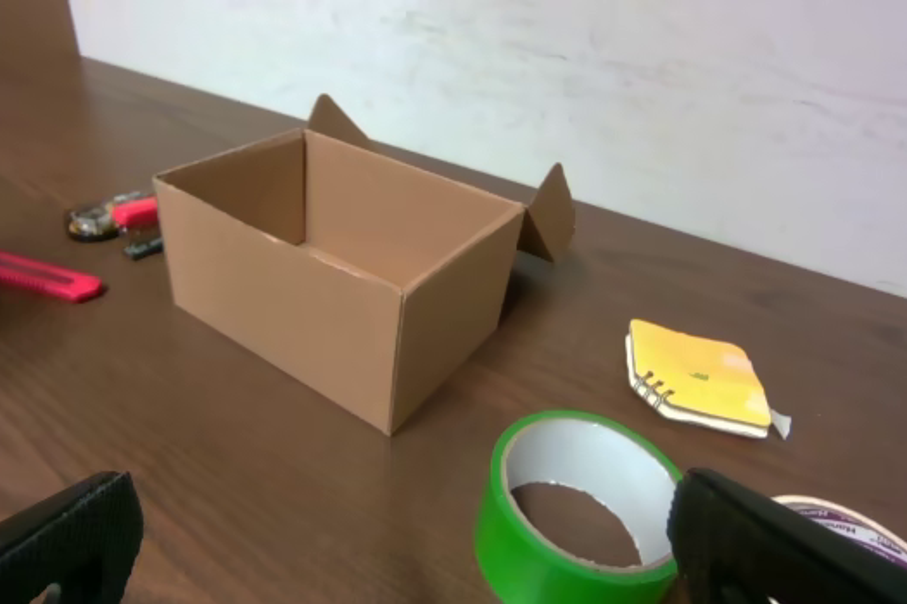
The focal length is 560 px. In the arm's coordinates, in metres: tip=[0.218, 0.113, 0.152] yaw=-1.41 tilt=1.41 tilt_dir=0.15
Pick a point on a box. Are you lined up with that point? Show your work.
Box: at (399, 257)
Where the gripper would land if it went straight down: below the image
Error right in the image ≈ 0.006 m
Error up in the image ≈ 0.318 m
Image right, in the arm's axes = (cos(yaw), sin(yaw)) = (cos(-1.41), sin(-1.41)) = (0.160, -0.987)
Image up, in the arm's axes = (-sin(yaw), cos(yaw)) = (0.987, 0.160)
Move = error right × image right + error up × image up = 0.006 × (0.160, -0.987) + 0.318 × (0.987, 0.160) = (0.315, 0.045) m
New position = tip + move = (0.218, 0.113) + (0.315, 0.045) = (0.533, 0.158) m
Distance to move = √(0.315² + 0.045²) = 0.318 m
Lined up (within 0.02 m)? 0.318 ≥ 0.02, so no
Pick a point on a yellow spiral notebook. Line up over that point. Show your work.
Yellow spiral notebook: at (691, 373)
Where the gripper would land if it went straight down: below the image
Error right in the image ≈ 0.194 m
Error up in the image ≈ 0.213 m
Image right, in the arm's axes = (cos(yaw), sin(yaw)) = (cos(-1.41), sin(-1.41)) = (0.160, -0.987)
Image up, in the arm's axes = (-sin(yaw), cos(yaw)) = (0.987, 0.160)
Move = error right × image right + error up × image up = 0.194 × (0.160, -0.987) + 0.213 × (0.987, 0.160) = (0.241, -0.157) m
New position = tip + move = (0.218, 0.113) + (0.241, -0.157) = (0.459, -0.044) m
Distance to move = √(0.241² + (-0.157)²) = 0.288 m
Lined up already (within 0.02 m)? 0.288 ≥ 0.02, so no
